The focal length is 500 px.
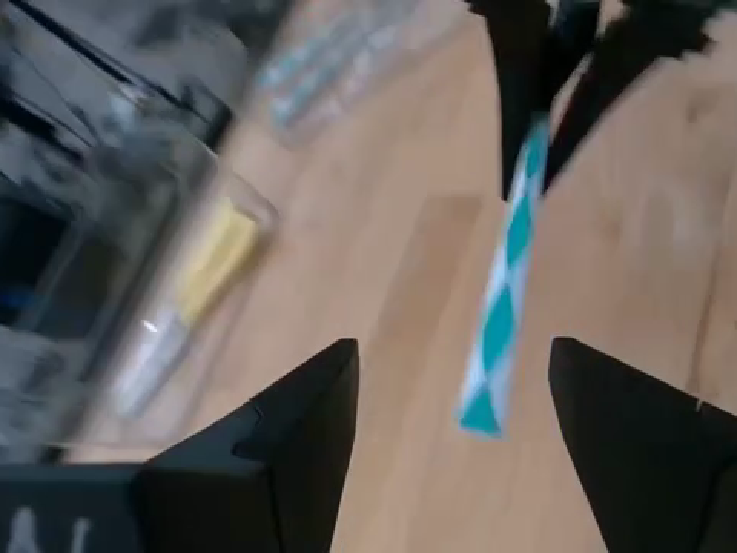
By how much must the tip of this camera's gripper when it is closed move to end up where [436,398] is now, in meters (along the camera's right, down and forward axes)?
(0.022, 0.051, 0.178)

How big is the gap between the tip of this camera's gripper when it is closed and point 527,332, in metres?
0.176

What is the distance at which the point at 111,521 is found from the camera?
3.8 centimetres

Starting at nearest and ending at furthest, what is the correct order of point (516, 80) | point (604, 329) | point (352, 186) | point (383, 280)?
1. point (516, 80)
2. point (604, 329)
3. point (383, 280)
4. point (352, 186)

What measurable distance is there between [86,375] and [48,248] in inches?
84.00

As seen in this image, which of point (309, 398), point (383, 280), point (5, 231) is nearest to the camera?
point (309, 398)

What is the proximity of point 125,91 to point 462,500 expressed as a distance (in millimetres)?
3284

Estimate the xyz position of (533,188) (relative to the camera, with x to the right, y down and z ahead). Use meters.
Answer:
(0.058, -0.031, 0.169)

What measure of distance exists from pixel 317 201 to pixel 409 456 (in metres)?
0.230

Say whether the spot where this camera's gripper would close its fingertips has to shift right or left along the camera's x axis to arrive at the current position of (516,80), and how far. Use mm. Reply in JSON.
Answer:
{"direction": "right", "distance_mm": 31}

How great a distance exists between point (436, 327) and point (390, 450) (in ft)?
0.255

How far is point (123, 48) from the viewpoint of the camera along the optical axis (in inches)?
136.86

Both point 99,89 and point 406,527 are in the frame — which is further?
point 99,89

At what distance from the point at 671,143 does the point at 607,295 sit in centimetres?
9.5

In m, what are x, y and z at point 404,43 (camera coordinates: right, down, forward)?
(0.033, -0.207, 0.442)

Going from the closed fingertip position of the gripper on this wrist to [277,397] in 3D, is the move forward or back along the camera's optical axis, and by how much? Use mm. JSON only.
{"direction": "back", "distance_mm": 31}

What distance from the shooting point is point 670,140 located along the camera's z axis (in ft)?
0.868

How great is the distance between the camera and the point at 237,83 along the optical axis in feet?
1.918

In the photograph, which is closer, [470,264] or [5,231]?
[470,264]

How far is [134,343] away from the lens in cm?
50.0

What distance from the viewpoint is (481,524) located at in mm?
243

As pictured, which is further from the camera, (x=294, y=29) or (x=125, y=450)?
(x=294, y=29)

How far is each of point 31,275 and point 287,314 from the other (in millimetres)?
2374

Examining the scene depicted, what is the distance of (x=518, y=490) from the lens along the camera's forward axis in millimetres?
239

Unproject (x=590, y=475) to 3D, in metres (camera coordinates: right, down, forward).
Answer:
(0.040, 0.036, 0.085)

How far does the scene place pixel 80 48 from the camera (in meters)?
2.893

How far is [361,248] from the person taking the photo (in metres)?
0.374
